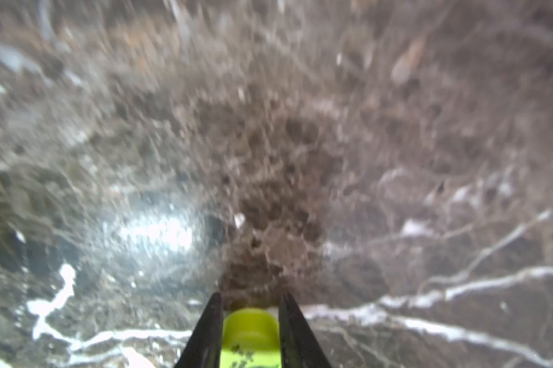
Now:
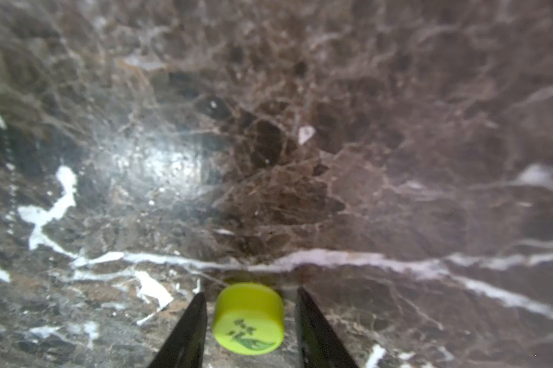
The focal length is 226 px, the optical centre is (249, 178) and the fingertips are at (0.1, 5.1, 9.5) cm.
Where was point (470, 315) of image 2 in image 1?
[424, 354]
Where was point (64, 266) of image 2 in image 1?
[61, 352]
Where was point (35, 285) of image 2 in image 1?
out of view
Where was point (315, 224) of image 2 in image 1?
[264, 286]
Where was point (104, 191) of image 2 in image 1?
[96, 280]
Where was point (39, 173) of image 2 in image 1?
[46, 272]
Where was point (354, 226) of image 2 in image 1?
[295, 284]
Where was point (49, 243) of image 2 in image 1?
[50, 331]
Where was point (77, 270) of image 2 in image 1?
[72, 354]
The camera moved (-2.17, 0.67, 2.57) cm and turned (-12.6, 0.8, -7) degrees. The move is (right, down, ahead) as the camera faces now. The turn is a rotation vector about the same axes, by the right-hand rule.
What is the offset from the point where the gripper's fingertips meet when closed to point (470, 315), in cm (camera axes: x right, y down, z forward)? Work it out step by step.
Match in image 1: (424, 354)
Lens distortion: small
Without the rotation = (424, 354) rotated by (12.6, -0.8, 7) degrees = (379, 300)
Shift in x = 379 - 470 = -91 px
Pixels from centre = 379 - 249 = 130 px
Depth = (focal length * move right - pixels from centre * move ahead) / shift = (226 * (-2.17) - 130 * 2.57) / (-91) = (-490.42 - 334.1) / (-91) = -824.52 / (-91) = 9.1 cm
Right of the camera ≈ 8.9 cm
Down from the camera ≈ 5.2 cm
From the fingertips = (right, down, depth) - fingertips = (8.9, 5.2, 9.1) - (0.1, 5.1, 9.5) = (8.8, 0.1, -0.4) cm
Between the fingers? no
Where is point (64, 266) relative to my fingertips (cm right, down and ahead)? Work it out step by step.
Match in image 1: (61, 352)
Lens distortion: small
Without the rotation = (61, 352) rotated by (12.6, -0.8, 7) degrees = (63, 264)
Shift in y = 264 - 266 = -2 px, too small to triangulate
Depth ≈ 9.8 cm
Right of the camera ≈ -8.1 cm
Down from the camera ≈ 3.6 cm
From the fingertips = (right, down, depth) - fingertips = (-8.1, 3.6, 9.8) - (0.1, 5.1, 9.5) = (-8.2, -1.5, 0.3) cm
Between the fingers? no
